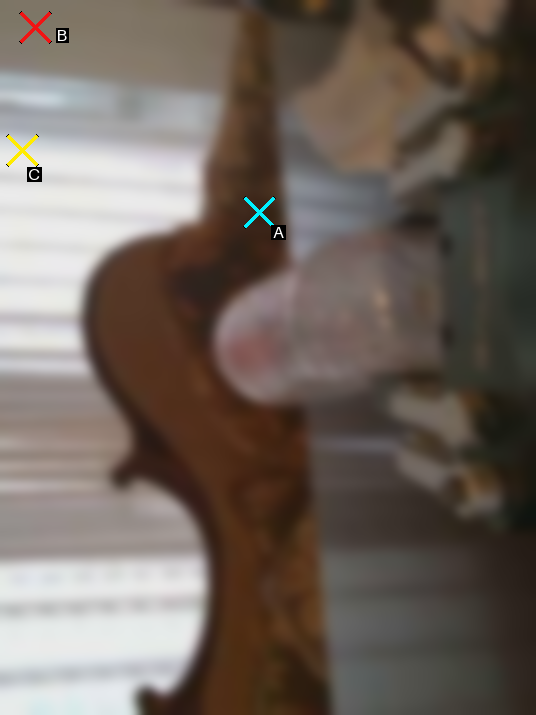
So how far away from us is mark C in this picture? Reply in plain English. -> In camera coordinates, mark C has a depth of 2.77 metres.
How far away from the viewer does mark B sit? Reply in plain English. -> The camera depth at mark B is 2.14 metres.
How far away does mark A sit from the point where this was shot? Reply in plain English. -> The distance between the lens and mark A is 1.68 metres.
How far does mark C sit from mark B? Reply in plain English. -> Going straight from mark B to mark C covers 0.73 metres.
